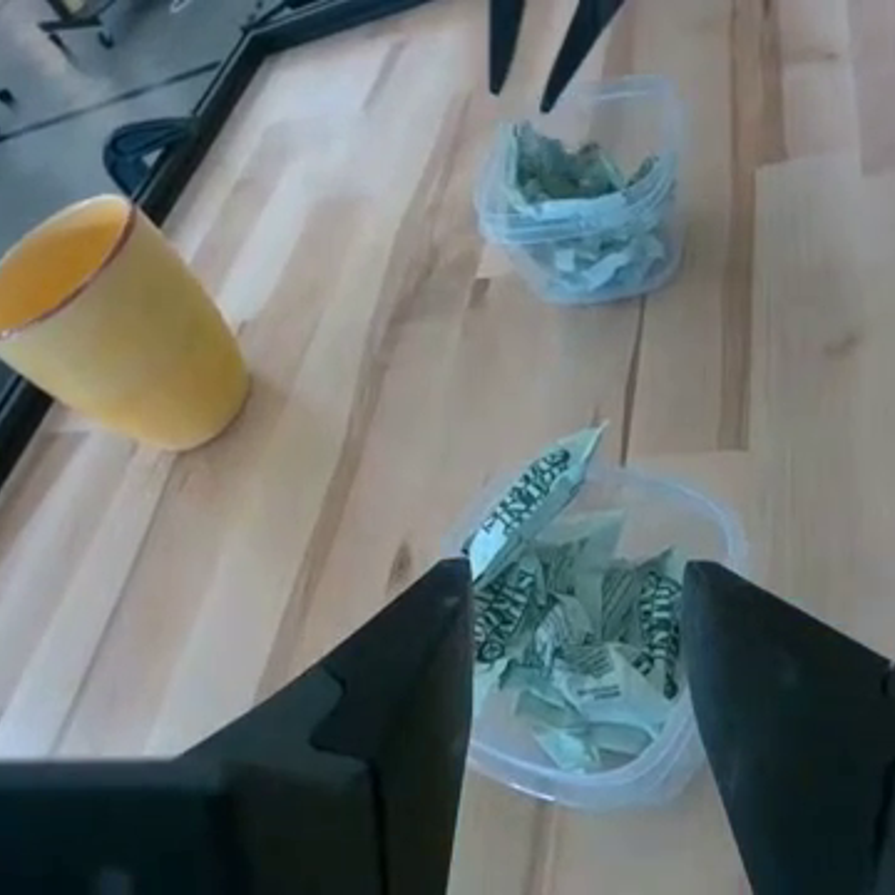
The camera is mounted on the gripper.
which way to nudge the arm for the orange cup seen at (93, 312), left or right Left, as far as I can tell.
Forward gap along the approach axis between gripper tips and the orange cup seen at (93, 312)? (Unit: centimeters) About 22.5 cm along the axis.
